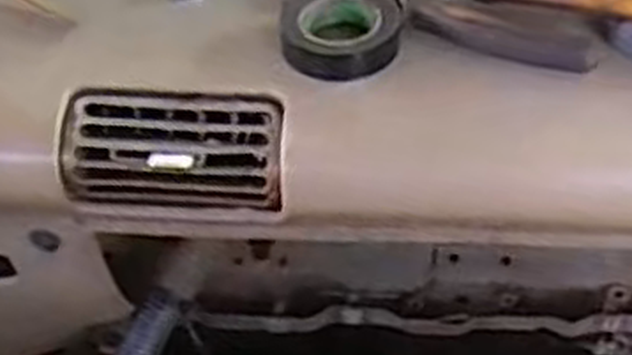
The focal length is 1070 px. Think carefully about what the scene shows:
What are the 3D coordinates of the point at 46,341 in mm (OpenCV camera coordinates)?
(-177, 108, 696)

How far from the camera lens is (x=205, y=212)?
21.10 inches

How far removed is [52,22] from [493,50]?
0.228 metres

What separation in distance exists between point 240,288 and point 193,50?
0.199 metres

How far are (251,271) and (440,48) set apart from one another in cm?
23.9

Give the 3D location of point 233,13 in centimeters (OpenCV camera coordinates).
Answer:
(-4.2, -8.4, 56.2)

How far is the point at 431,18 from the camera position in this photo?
52.1cm

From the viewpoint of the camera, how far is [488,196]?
51.0 cm

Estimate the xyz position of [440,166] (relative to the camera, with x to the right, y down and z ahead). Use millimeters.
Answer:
(59, -5, 509)

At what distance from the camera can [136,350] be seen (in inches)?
25.42

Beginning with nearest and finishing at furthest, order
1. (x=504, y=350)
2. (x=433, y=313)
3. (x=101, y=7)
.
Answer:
(x=101, y=7) < (x=433, y=313) < (x=504, y=350)

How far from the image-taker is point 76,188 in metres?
0.528

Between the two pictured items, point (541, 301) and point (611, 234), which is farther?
point (541, 301)

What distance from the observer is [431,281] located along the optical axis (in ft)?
2.268

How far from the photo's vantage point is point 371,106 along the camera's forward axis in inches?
20.10

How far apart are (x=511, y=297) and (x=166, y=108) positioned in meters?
0.271

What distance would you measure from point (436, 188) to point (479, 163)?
23 mm

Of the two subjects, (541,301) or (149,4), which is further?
(541,301)

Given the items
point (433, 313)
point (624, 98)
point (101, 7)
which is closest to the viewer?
point (624, 98)

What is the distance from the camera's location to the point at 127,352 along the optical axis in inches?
25.43

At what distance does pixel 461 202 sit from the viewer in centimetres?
51.2

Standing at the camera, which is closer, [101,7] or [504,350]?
[101,7]

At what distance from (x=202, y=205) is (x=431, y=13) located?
146 millimetres
